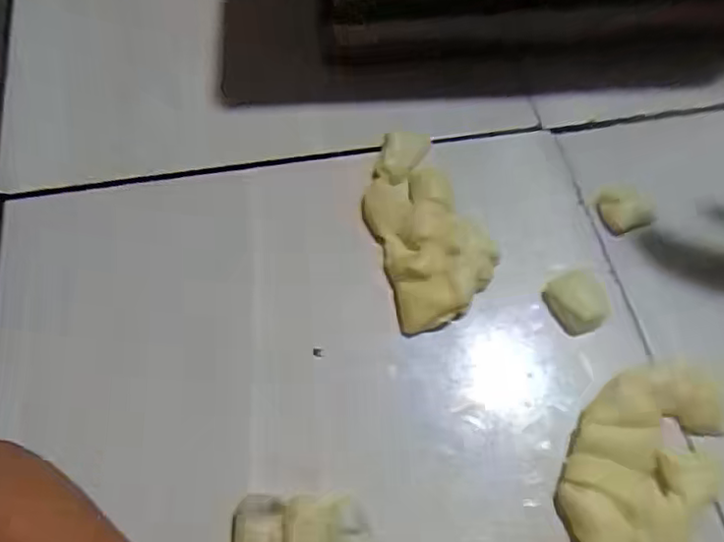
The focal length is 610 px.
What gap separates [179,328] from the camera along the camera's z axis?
66.1 centimetres

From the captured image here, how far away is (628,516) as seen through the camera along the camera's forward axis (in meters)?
0.41

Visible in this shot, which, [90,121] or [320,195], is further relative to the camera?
[320,195]

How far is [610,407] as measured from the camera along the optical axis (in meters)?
0.44

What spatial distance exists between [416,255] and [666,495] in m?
0.24

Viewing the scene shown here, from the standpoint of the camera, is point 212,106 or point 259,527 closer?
point 259,527

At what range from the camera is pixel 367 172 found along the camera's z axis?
1.824 feet

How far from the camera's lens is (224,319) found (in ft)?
2.16

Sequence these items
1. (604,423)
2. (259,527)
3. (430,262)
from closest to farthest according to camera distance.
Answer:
(259,527) < (604,423) < (430,262)

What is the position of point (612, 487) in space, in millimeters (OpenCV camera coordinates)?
(166, 143, 410)

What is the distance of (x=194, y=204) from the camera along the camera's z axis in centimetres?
56.8

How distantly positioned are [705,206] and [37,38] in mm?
577

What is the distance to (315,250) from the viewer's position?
60.8cm

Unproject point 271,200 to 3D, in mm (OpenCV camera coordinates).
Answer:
(-84, -66, 570)

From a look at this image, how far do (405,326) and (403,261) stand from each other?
5.3 centimetres

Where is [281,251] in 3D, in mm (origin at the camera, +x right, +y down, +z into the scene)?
(-80, -20, 610)

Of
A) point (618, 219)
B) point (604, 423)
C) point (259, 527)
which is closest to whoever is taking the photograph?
point (259, 527)

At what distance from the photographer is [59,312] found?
2.051ft

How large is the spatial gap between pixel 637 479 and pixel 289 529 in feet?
0.76

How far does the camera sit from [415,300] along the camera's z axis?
1.561ft

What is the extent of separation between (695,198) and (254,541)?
0.49 metres

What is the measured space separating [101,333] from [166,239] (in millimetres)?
142

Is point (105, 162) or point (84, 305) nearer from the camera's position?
point (105, 162)
